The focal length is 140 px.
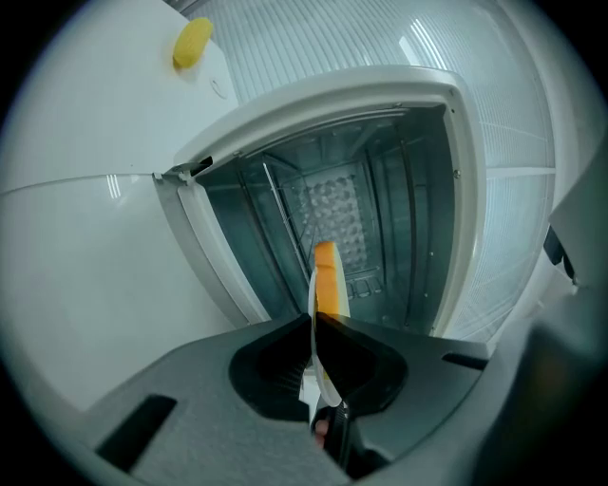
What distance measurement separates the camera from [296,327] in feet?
0.268

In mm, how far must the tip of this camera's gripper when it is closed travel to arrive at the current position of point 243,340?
64

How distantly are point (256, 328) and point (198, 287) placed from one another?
4.44 inches

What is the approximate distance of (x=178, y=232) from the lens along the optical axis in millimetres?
124

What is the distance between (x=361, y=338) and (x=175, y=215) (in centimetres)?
19.7

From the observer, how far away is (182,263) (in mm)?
124

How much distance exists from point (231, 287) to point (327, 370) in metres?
0.139

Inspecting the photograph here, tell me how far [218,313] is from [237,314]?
2.8cm

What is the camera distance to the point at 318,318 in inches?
3.75

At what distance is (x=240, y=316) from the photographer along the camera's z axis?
0.176 metres

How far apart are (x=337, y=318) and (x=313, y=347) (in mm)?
36

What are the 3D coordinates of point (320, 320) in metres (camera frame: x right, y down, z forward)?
(0.009, 0.054, 0.093)

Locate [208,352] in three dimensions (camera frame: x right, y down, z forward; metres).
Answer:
(-0.044, 0.049, 0.047)

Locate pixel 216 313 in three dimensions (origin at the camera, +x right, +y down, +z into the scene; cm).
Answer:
(-11.2, 8.6, 14.8)

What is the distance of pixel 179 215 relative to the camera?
0.411 feet

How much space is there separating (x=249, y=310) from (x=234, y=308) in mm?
21

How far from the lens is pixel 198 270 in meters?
0.142

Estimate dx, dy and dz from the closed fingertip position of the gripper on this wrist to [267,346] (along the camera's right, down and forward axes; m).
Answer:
(-0.027, -0.005, -0.053)

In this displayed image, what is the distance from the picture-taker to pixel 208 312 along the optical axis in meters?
0.137

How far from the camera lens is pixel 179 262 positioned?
4.71 inches
